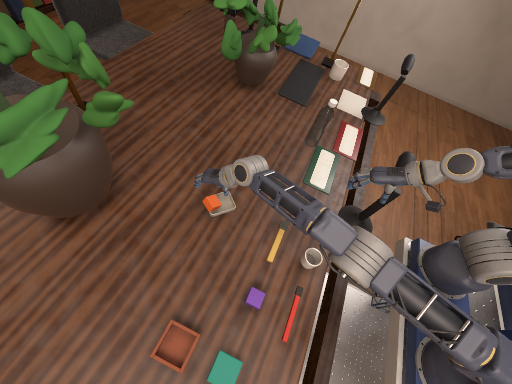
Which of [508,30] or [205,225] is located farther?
[508,30]

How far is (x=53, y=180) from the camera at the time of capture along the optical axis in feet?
1.856

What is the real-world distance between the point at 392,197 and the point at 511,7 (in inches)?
130.89

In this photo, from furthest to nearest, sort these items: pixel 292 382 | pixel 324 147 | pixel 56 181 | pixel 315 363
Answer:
pixel 324 147 > pixel 315 363 > pixel 292 382 > pixel 56 181

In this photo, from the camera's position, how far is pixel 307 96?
135.2cm

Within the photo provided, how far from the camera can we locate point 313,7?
3.064 metres

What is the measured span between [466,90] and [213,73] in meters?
3.551

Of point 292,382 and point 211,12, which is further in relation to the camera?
point 211,12

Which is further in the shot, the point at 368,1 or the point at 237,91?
the point at 368,1

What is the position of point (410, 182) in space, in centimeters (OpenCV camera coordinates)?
(37.3, -2.3, 56.6)

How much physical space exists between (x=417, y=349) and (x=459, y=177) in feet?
1.426

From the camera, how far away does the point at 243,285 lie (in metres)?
0.767

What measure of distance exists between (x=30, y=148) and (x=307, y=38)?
1860 mm

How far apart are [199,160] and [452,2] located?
3.432m

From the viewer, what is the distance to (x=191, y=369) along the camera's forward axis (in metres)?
0.631

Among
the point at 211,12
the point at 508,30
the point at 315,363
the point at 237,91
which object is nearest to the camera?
the point at 315,363

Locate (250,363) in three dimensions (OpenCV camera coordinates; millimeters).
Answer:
(-16, 486, 664)

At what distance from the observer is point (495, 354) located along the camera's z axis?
412 mm

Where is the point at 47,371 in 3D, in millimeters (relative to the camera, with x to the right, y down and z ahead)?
(-512, 441, 575)

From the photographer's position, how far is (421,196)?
2223 millimetres

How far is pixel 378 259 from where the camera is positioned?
45.3 cm

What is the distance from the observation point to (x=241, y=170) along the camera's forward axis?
57.2 centimetres

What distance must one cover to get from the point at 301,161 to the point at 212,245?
1.867 feet
